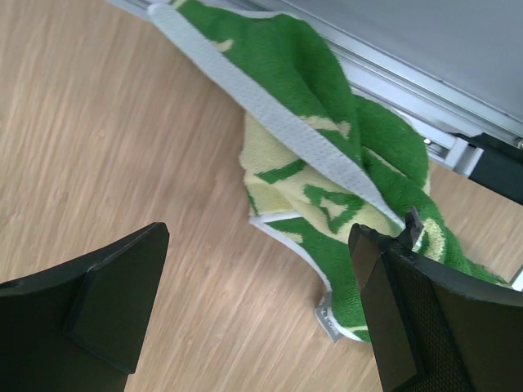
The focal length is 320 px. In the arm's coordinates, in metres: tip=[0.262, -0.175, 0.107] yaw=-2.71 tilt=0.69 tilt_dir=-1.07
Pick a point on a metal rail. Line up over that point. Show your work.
Metal rail: at (425, 74)
Going straight down, the gripper lands at: (265, 201)
Offset right in the image ≈ 0.127 m
Offset up in the image ≈ 0.096 m
Image right, in the arm's axes = (cos(yaw), sin(yaw)) = (cos(-2.71), sin(-2.71)) = (-0.908, -0.418)
Image up, in the arm's axes = (-sin(yaw), cos(yaw)) = (0.418, -0.908)
Move = offset right × image right + offset up × image up = 0.127 × (-0.908, -0.418) + 0.096 × (0.418, -0.908) = (-0.075, -0.140) m
Target = tip + move = (0.262, -0.175) + (-0.075, -0.140) = (0.187, -0.315) m
Length of the move = √((-0.075)² + (-0.140)²) = 0.159 m
Lined up to begin with (within 0.02 m)? 0.159 ≥ 0.02, so no
